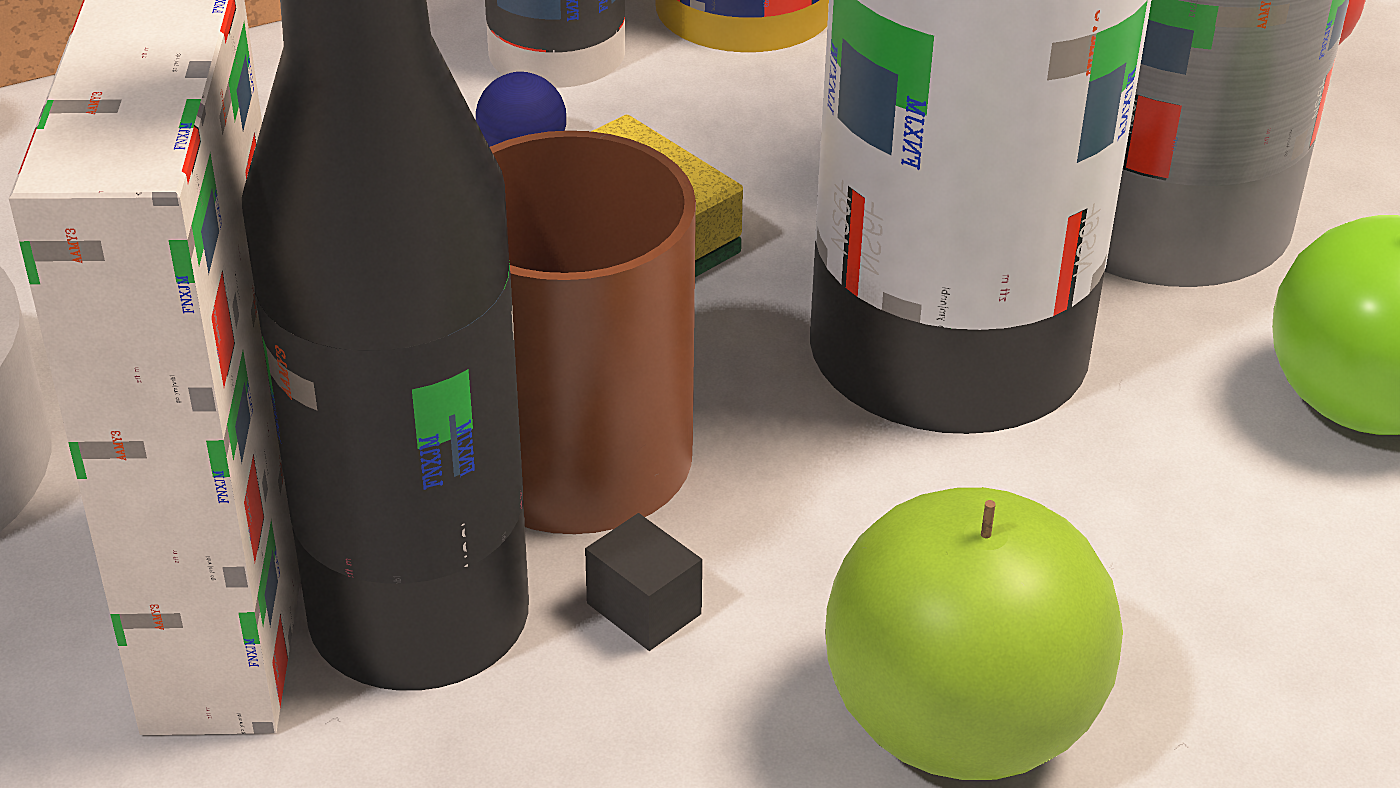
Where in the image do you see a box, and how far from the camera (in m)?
(165, 353), 0.459 m

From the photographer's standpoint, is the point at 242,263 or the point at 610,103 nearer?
the point at 242,263

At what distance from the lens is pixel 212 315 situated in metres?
0.465

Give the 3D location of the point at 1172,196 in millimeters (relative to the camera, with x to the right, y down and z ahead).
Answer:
(149, -62, 667)

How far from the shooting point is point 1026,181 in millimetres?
575

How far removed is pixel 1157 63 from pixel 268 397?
0.942 feet

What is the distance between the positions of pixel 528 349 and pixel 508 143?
2.58 inches

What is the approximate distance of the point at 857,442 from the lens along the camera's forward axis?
63.0cm

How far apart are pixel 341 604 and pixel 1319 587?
0.267 meters

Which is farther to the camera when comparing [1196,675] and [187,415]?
[1196,675]

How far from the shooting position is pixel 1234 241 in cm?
68.0

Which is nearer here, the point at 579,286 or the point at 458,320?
the point at 458,320

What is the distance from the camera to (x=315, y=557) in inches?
21.00

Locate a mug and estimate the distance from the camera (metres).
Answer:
[600,325], 0.552 metres

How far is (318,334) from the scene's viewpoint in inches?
18.85

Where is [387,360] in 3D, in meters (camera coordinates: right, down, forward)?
(-0.071, -0.008, 0.481)

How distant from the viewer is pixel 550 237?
0.611 m

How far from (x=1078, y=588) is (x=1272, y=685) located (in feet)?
0.295

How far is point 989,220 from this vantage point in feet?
1.911
